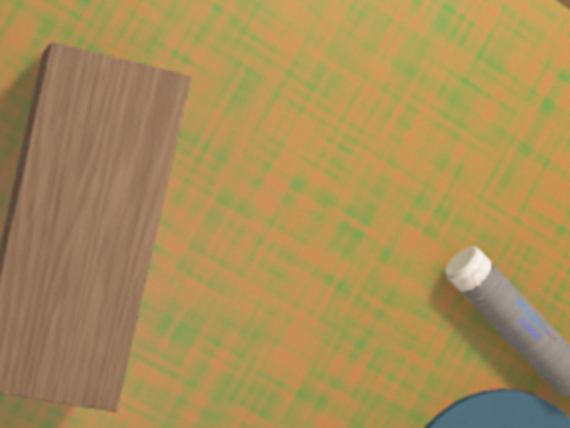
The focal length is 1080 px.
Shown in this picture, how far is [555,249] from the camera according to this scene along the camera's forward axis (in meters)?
0.476

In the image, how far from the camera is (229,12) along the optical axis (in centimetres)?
42.8

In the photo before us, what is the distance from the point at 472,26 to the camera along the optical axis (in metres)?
0.456

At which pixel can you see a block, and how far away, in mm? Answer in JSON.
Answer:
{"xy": [79, 227], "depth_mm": 358}

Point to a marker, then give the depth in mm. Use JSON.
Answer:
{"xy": [523, 328], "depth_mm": 455}

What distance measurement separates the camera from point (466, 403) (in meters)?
0.466
